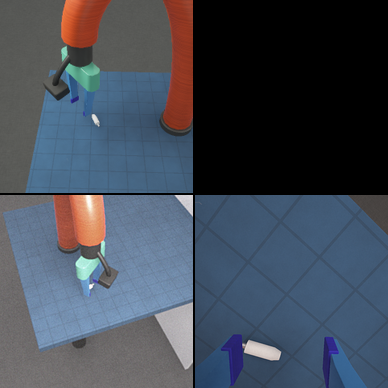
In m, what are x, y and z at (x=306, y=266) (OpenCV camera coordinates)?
(0.013, -0.023, 0.145)

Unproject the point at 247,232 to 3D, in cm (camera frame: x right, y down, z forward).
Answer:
(-3.8, -5.1, 14.3)

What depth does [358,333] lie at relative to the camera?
0.508 ft

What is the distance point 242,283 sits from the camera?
15.2 cm

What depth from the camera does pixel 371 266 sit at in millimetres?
142

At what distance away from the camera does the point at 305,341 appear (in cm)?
16.0

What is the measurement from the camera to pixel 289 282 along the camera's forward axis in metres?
0.149

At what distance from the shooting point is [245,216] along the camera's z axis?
140 mm

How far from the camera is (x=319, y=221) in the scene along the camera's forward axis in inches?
5.40

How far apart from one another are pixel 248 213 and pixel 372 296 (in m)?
0.133

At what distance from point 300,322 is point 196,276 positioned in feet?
0.342

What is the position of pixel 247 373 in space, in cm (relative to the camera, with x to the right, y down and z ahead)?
(-4.5, 8.5, 17.0)

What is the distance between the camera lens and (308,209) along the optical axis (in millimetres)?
136

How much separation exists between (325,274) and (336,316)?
4.2 cm

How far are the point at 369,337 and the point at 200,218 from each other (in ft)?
0.620

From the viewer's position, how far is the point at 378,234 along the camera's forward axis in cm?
13.6
